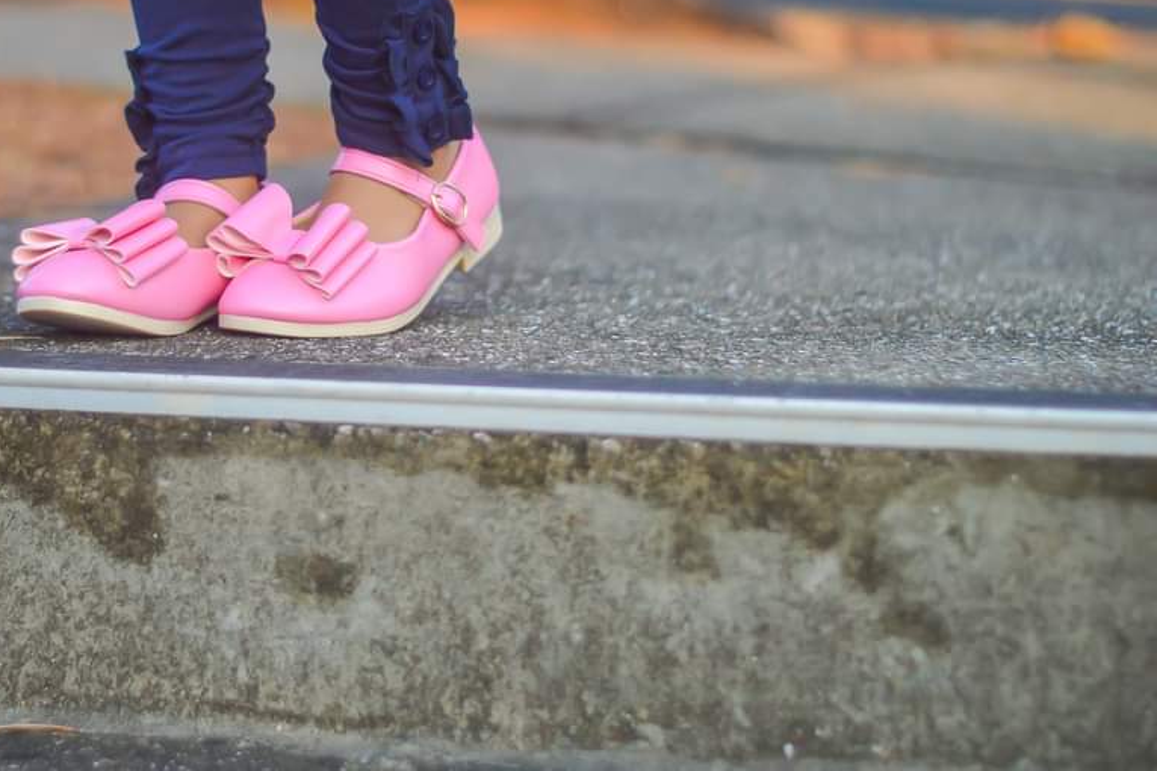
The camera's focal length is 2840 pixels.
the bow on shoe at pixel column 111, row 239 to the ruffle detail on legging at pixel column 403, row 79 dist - 0.5 ft
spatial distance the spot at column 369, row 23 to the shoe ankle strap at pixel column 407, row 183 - 0.3 ft
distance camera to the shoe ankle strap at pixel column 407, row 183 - 4.3 ft
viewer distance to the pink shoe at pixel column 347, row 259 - 4.2 ft
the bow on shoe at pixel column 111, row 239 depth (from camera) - 4.2 ft
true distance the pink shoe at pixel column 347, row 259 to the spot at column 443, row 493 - 0.6 ft
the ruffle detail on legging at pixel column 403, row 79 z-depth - 4.2 ft
